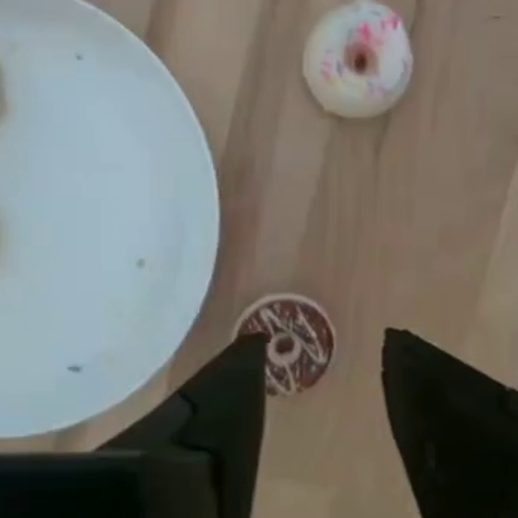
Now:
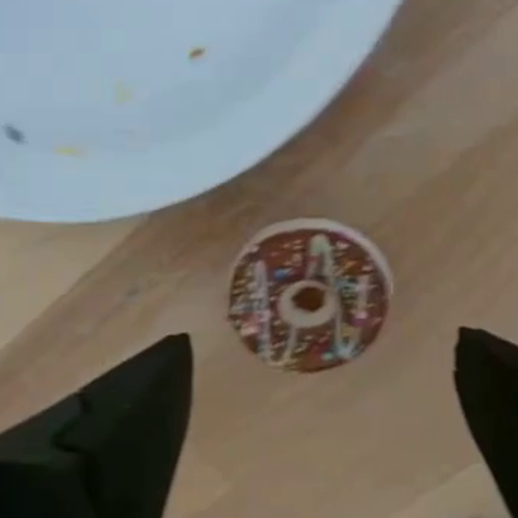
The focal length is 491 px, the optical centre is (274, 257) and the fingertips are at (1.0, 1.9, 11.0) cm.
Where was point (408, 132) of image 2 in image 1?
[273, 224]
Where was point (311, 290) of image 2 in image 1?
[283, 339]
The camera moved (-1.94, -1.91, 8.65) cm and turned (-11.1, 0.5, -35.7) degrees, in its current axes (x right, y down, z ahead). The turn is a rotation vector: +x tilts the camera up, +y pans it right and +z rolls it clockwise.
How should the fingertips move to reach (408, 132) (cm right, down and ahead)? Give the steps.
Match in image 1: (273, 224)
Lens distortion: small
Without the rotation = (273, 224) rotated by (11.1, -0.5, 35.7) degrees = (318, 137)
Disparity in x = 318 - 408 = -90 px
Pixels from centre = 318 - 274 = 44 px
Depth = (focal length * move right - pixels from centre * move ahead) / disparity = (491 * (-1.94) - 44 * 8.65) / (-90) = (-952.54 - 380.6) / (-90) = -1333.14 / (-90) = 14.8 cm
Right of the camera = (x - centre x) * depth / focal length = (408 - 274) * 14.8 / 491 = 4.0 cm
Down from the camera = (y - centre y) * depth / focal length = (132 - 257) * 14.8 / 491 = -3.8 cm
From the fingertips = (right, down, depth) - fingertips = (4.0, -3.8, 14.8) - (1.0, 1.9, 11.0) = (3.0, -5.7, 3.8) cm
Between the fingers? no
